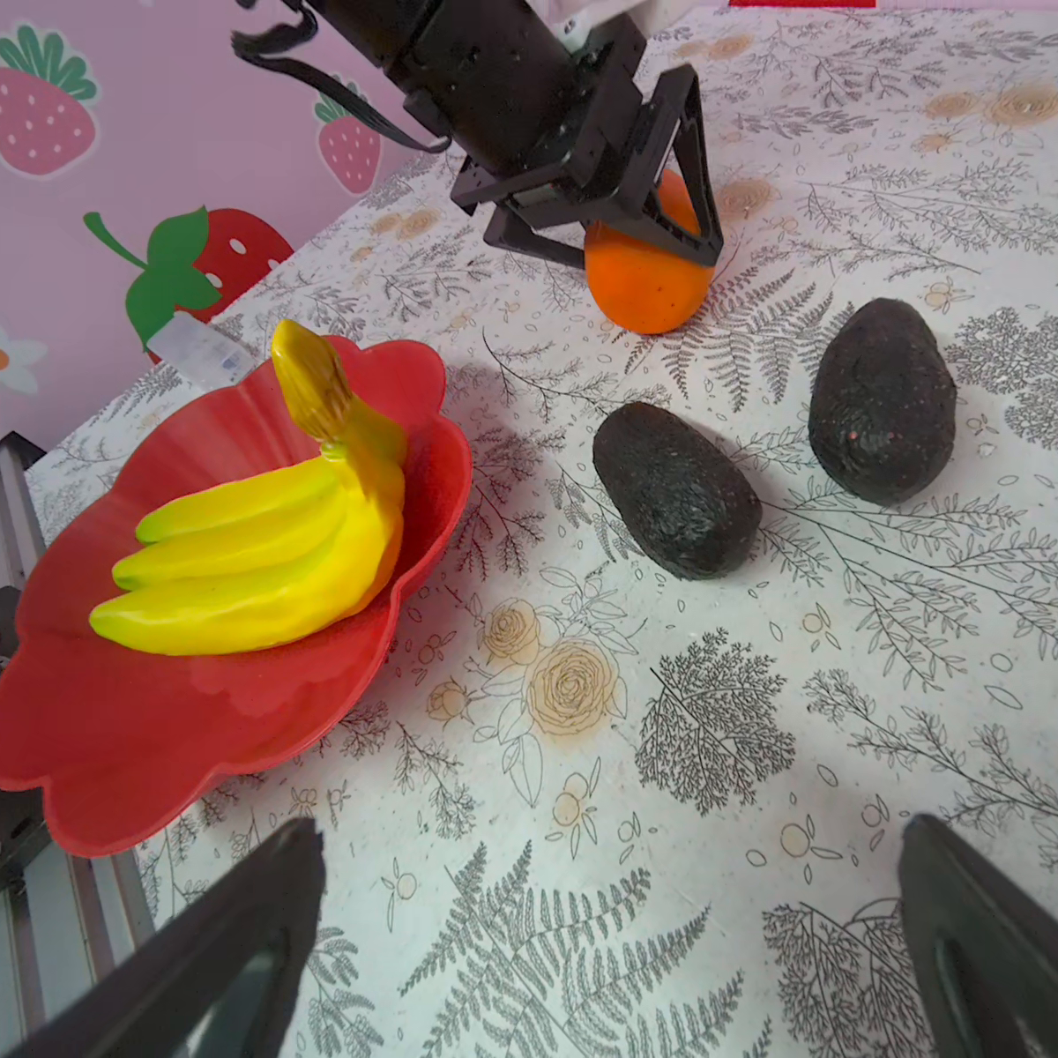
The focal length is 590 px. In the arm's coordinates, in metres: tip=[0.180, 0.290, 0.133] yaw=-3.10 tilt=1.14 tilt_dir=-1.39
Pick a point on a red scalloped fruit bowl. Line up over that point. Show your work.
Red scalloped fruit bowl: pixel (113, 725)
Spot straight below the gripper: (717, 923)
Gap right in the picture ~ -0.265 m
Gap up in the picture ~ 0.079 m
Picture right, in the arm's axes = (cos(yaw), sin(yaw)) = (cos(-3.10), sin(-3.10)) = (-0.999, -0.042)
Picture up, in the arm's axes = (-sin(yaw), cos(yaw)) = (0.042, -0.999)
Move = gap right * picture right + gap up * picture up = -0.265 * (-0.999, -0.042) + 0.079 * (0.042, -0.999) = (0.268, -0.068) m
Goal = tip + move = (0.180, 0.290) + (0.268, -0.068) = (0.448, 0.222) m
Length of the move = sqrt(0.268**2 + (-0.068)**2) = 0.276 m
Lined up before the move (within 0.02 m)? 0.276 >= 0.02, so no
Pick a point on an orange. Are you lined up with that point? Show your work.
Orange: pixel (648, 288)
Spot straight below the gripper: (717, 923)
Gap right in the picture ~ 0.002 m
Gap up in the picture ~ 0.257 m
Picture right, in the arm's axes = (cos(yaw), sin(yaw)) = (cos(-3.10), sin(-3.10)) = (-0.999, -0.042)
Picture up, in the arm's axes = (-sin(yaw), cos(yaw)) = (0.042, -0.999)
Move = gap right * picture right + gap up * picture up = 0.002 * (-0.999, -0.042) + 0.257 * (0.042, -0.999) = (0.009, -0.257) m
Goal = tip + move = (0.180, 0.290) + (0.009, -0.257) = (0.189, 0.033) m
Length of the move = sqrt(0.009**2 + (-0.257)**2) = 0.257 m
Lined up (within 0.02 m)? 0.257 >= 0.02, so no
